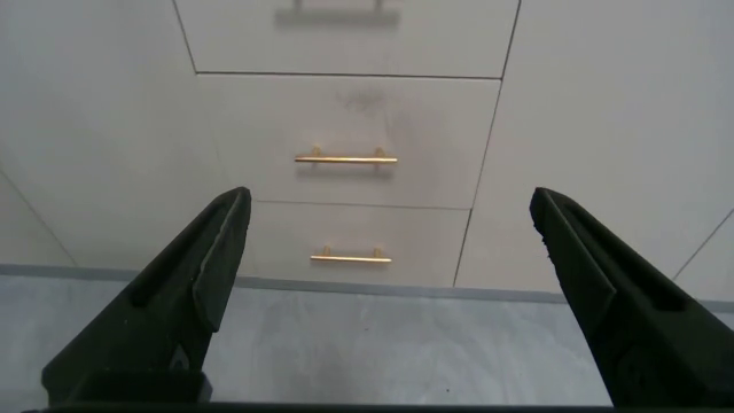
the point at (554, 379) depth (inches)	28.1
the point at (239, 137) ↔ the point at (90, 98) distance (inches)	8.1
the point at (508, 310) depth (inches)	32.2
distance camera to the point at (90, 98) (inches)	20.2
